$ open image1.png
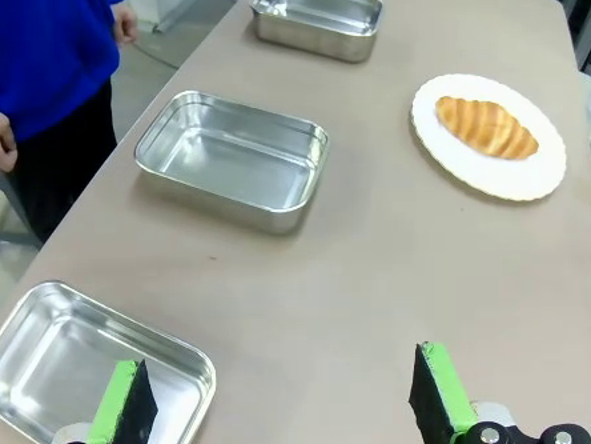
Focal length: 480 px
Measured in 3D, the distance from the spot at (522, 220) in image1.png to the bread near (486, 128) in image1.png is 4.8 inches.
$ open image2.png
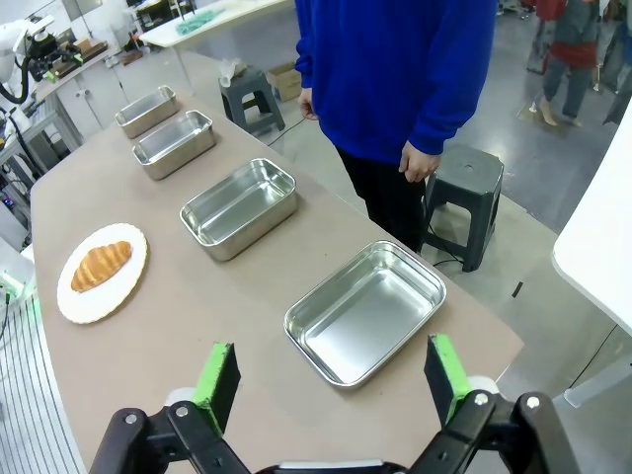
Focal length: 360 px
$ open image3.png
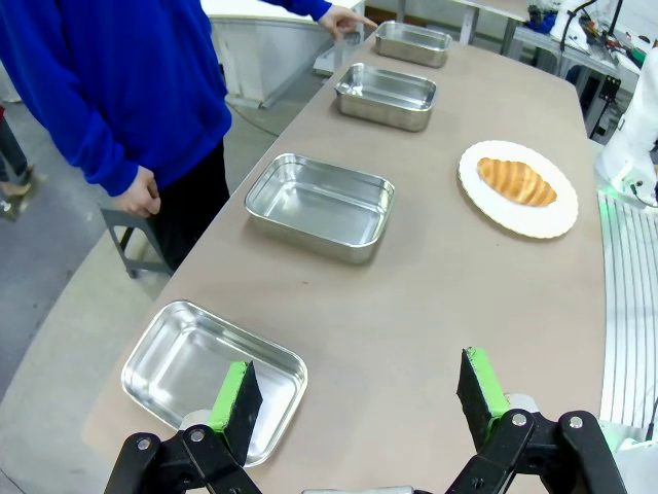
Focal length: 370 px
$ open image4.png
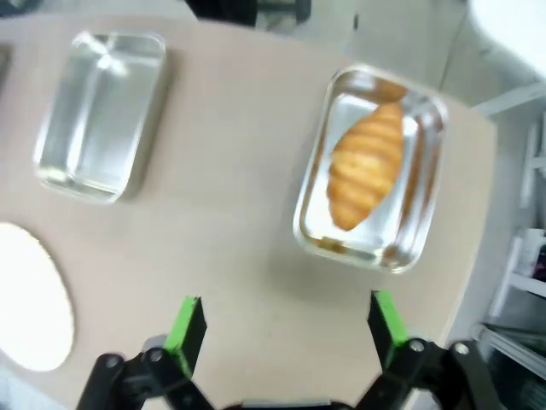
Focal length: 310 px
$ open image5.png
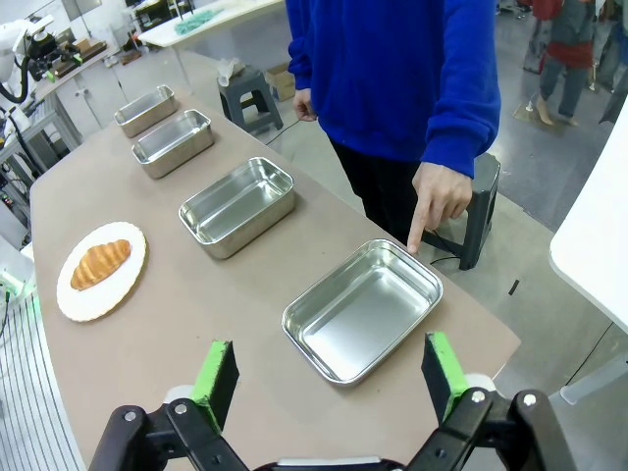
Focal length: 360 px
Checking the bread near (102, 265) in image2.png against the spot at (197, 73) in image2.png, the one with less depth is the bread near (102, 265) in image2.png.
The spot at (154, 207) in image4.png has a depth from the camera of 12.8 inches.
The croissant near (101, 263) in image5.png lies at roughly 22.1 inches from the camera.
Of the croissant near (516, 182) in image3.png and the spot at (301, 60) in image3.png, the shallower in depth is the croissant near (516, 182) in image3.png.
